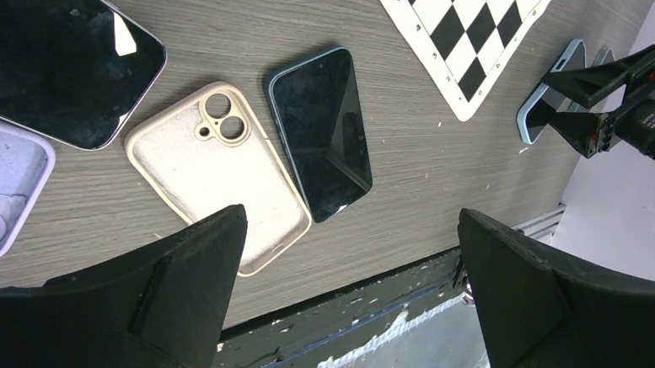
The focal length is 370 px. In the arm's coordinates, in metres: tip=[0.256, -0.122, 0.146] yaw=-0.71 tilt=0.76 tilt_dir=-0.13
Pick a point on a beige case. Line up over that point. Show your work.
Beige case: pixel (209, 172)
Spot straight below the gripper: (225, 121)
Gap right in the image ≈ -0.017 m
Gap up in the image ≈ -0.032 m
Image right, in the arm's axes = (cos(yaw), sin(yaw)) = (cos(-0.71), sin(-0.71)) = (0.758, -0.652)
Image up, in the arm's axes = (-sin(yaw), cos(yaw)) = (0.652, 0.758)
Move = gap right × image right + gap up × image up = -0.017 × (0.758, -0.652) + (-0.032) × (0.652, 0.758) = (-0.034, -0.013) m
Target = tip + move = (0.256, -0.122) + (-0.034, -0.013) = (0.222, -0.135) m
Distance to move = √((-0.034)² + (-0.013)²) = 0.036 m
Lined up to begin with (within 0.02 m)? 0.036 ≥ 0.02, so no
